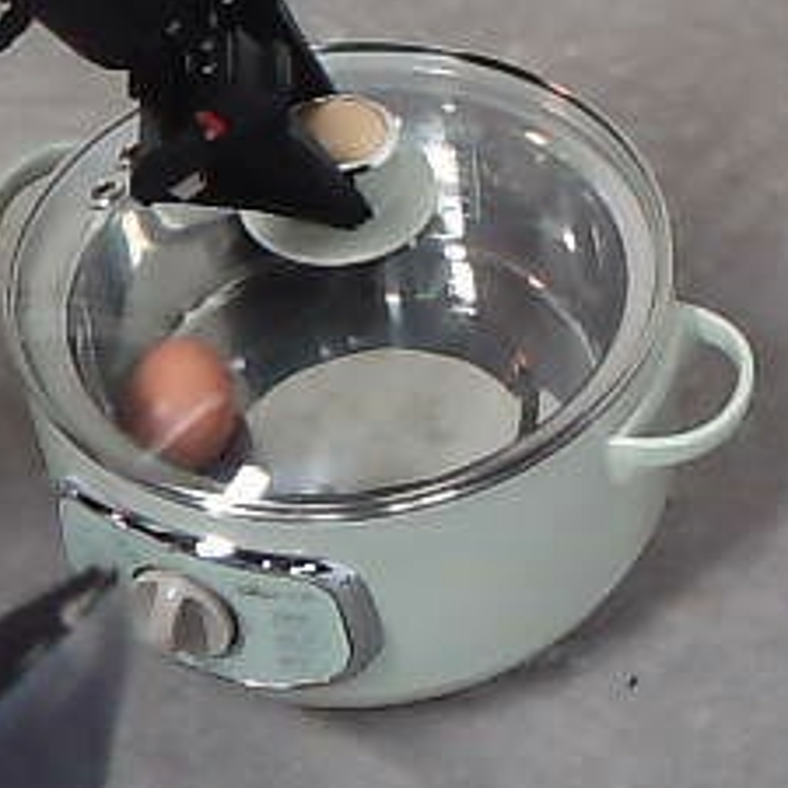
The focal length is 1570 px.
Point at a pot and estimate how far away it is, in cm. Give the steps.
Pixel: (485, 555)
Endpoints: (52, 490), (673, 269)
Size in the image = √((673 - 52)² + (490 - 269)²) = 659 px
Real size ≈ 22.6 cm
Depth = focal length × real size / size in the image = 1570 × 22.6 / 659 = 53.8 cm
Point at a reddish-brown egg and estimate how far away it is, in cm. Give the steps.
Pixel: (180, 401)
Endpoints: (140, 359), (232, 451)
Size in the image = √((232 - 140)² + (451 - 359)²) = 130 px
Real size ≈ 4.9 cm
Depth = focal length × real size / size in the image = 1570 × 4.9 / 130 = 59.2 cm
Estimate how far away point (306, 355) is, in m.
0.66
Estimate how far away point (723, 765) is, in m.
0.58
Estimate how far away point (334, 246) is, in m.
0.54
